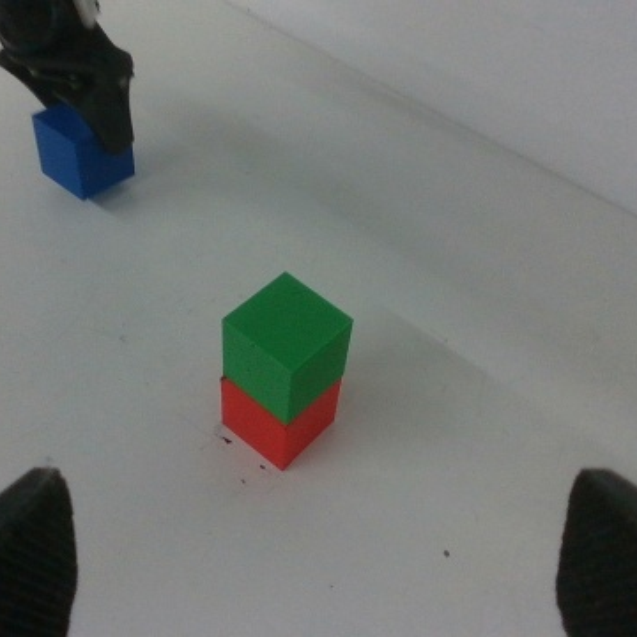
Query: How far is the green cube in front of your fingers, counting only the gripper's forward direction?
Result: 28.3cm.
